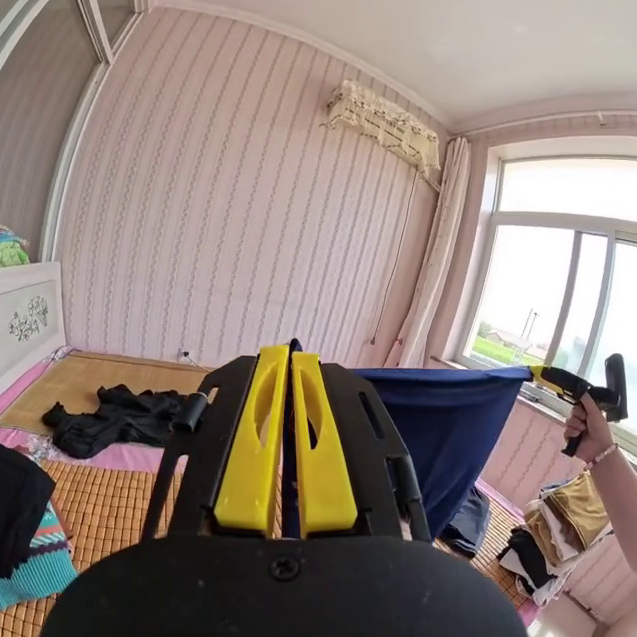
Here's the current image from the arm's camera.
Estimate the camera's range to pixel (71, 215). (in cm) 119.1 cm
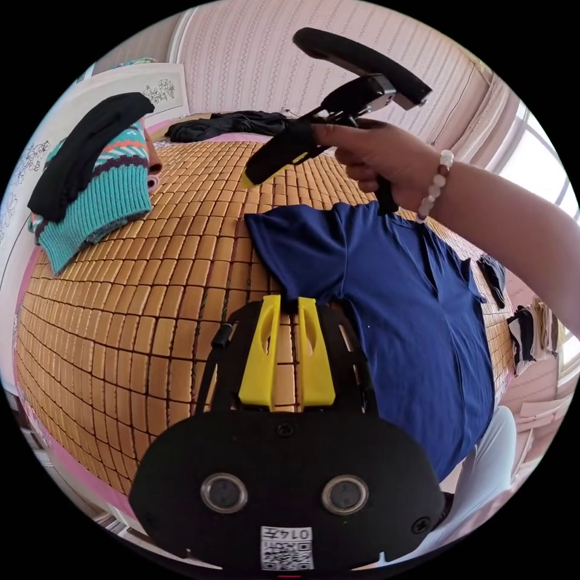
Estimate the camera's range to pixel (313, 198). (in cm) 29.1 cm
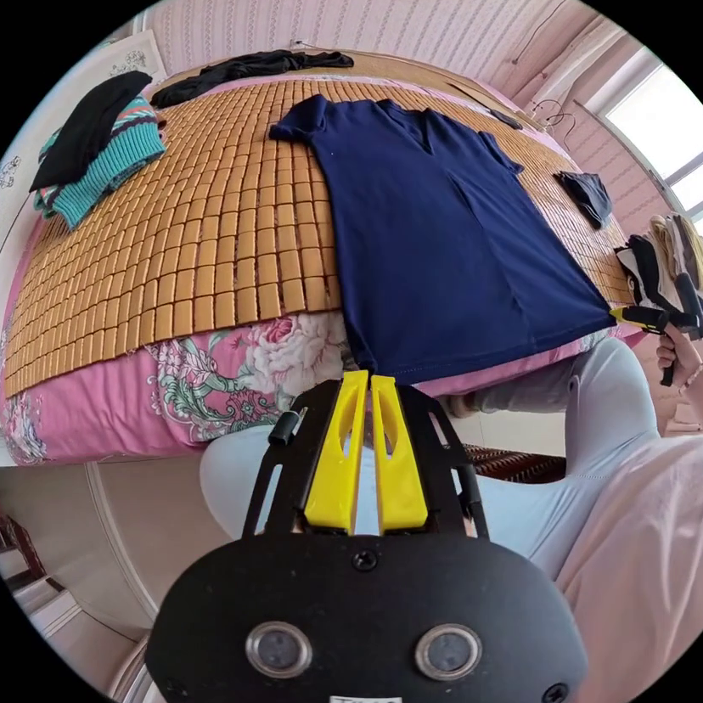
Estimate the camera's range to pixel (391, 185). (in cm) 29.8 cm
